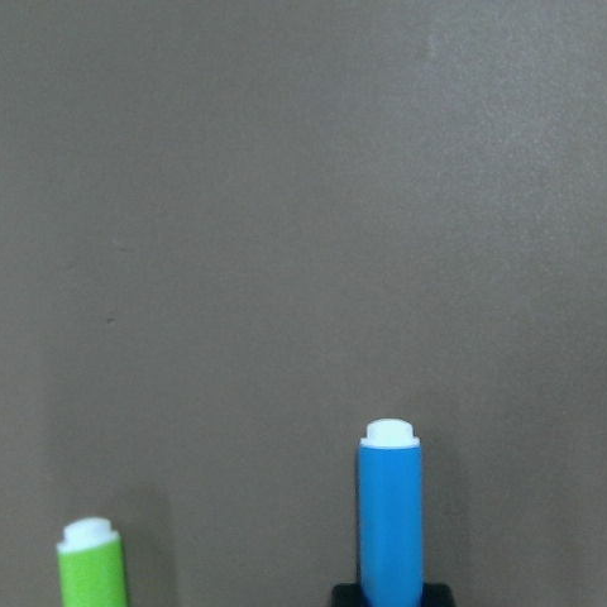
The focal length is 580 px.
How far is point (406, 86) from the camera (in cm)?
17.4
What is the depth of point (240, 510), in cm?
16.1
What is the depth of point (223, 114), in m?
0.179
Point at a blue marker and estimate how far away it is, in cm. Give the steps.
Location: (388, 448)
Endpoints: (359, 512), (420, 512)
Span in pixels = 420 − 359 = 61 px
Real span ≈ 1.5 cm
Depth = focal length × real span / span in pixels = 580 × 1.5 / 61 = 14.3 cm
